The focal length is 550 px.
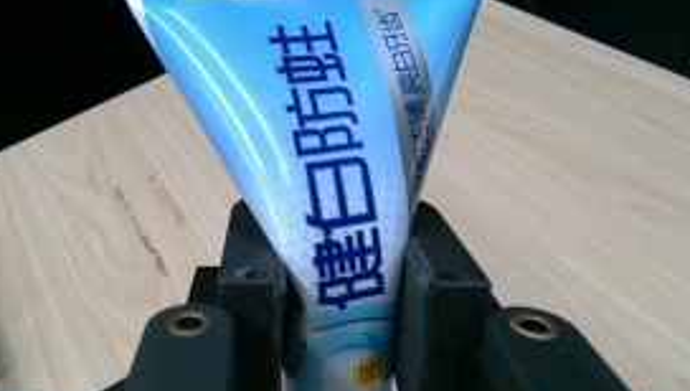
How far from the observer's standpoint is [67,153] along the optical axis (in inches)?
15.31

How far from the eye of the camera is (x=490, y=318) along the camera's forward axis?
0.074 meters

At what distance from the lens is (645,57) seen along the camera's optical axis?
126.3cm

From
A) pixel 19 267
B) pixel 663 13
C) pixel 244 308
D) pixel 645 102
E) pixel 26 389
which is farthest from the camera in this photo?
pixel 663 13

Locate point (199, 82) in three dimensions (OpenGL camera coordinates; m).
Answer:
(-0.023, 0.018, -0.084)

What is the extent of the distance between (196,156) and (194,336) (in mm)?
318

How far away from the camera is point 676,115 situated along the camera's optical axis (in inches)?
13.69

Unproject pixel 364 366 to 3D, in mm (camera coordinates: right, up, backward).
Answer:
(3, -26, -84)

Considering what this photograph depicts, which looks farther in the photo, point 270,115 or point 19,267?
point 19,267

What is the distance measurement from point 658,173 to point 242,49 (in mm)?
297

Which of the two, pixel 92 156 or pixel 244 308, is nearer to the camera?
pixel 244 308

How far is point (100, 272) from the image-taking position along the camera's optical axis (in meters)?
0.305

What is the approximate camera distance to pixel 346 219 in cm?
8.2

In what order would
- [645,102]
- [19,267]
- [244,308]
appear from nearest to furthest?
[244,308] → [19,267] → [645,102]

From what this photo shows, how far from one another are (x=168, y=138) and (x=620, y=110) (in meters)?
0.295

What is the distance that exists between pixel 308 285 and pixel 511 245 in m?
0.232

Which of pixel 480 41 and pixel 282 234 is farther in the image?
pixel 480 41

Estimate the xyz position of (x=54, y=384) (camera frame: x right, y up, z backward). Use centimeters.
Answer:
(-14.5, -9.5, -25.9)

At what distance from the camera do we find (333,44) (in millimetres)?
87

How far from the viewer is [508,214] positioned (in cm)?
30.8

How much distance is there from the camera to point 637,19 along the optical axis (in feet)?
4.054

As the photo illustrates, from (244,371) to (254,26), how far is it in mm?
52

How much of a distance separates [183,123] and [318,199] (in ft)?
1.122
